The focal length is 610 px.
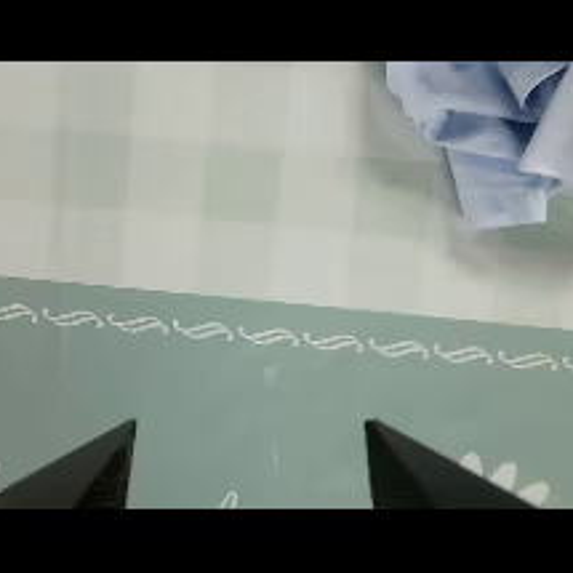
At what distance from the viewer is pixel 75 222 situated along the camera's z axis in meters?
0.32

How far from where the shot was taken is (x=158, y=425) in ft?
1.09

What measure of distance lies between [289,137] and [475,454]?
20.2 cm

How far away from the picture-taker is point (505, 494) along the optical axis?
14.1 centimetres

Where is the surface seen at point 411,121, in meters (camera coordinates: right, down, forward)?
(0.066, -0.087, 0.333)

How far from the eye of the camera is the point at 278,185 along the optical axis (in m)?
0.33

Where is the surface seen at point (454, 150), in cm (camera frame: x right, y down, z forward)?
(8.8, -7.1, 33.2)

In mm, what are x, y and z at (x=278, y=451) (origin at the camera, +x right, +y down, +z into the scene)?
(-4, 92, 338)

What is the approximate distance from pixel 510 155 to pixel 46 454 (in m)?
0.29

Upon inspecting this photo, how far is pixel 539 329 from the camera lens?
34.3cm

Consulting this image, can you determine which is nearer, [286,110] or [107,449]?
[107,449]

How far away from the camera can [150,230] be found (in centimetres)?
32.6

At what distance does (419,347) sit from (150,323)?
148mm

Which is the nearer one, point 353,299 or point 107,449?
point 107,449

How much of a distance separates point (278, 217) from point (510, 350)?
146mm

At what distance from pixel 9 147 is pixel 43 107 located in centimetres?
2.8

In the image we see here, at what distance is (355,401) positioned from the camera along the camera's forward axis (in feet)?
1.11

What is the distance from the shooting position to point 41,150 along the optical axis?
0.32 m

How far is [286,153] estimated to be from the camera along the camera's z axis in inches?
12.92

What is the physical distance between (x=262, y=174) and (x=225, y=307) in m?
0.07
